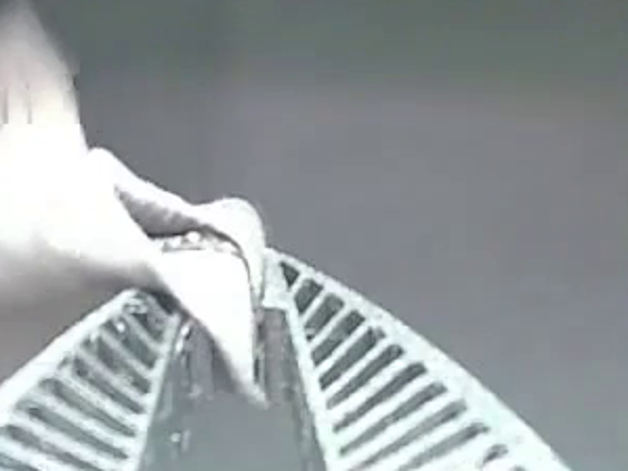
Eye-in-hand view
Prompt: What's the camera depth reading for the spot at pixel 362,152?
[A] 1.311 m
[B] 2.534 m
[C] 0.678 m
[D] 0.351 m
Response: [D]

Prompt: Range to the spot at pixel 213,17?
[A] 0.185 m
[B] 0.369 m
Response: [B]

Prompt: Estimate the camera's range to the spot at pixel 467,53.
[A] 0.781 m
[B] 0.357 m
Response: [B]

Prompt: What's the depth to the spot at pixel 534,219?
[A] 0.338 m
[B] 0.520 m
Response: [A]

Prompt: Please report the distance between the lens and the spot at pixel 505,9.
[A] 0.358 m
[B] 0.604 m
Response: [A]

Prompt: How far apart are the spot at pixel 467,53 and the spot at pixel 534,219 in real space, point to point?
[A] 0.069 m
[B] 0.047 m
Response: [A]

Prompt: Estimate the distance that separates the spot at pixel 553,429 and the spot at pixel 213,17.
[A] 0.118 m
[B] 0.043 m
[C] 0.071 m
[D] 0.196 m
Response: [D]

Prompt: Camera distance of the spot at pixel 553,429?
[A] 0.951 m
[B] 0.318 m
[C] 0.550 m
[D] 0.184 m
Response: [B]

